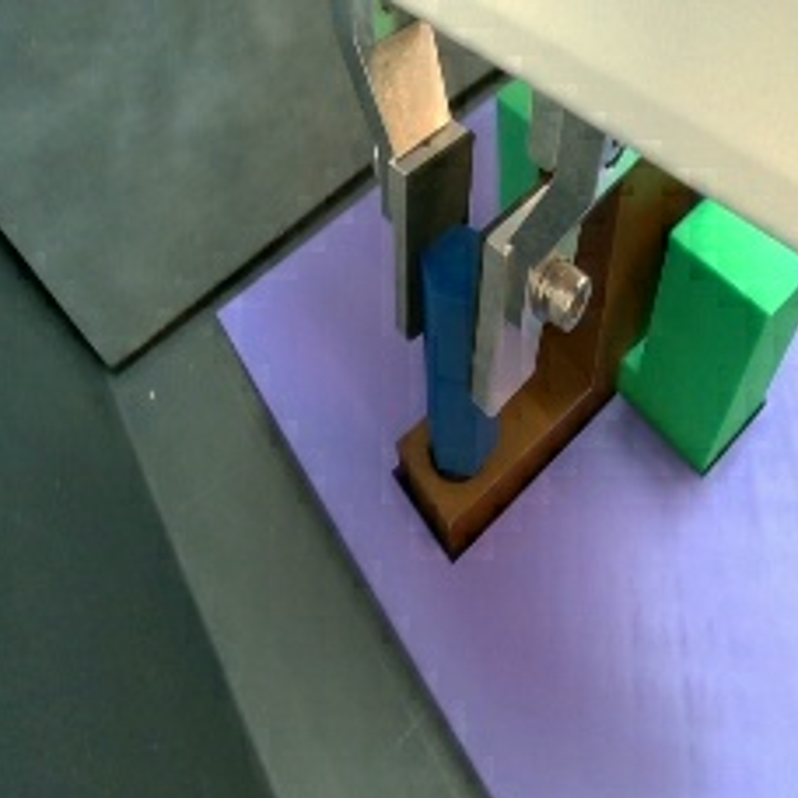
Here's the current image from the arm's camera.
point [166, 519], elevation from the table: 0.0 cm
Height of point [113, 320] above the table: 1.7 cm
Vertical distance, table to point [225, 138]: 4.3 cm
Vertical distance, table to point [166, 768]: 4.3 cm
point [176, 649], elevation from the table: 2.0 cm
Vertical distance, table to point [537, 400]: 6.5 cm
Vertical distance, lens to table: 21.4 cm
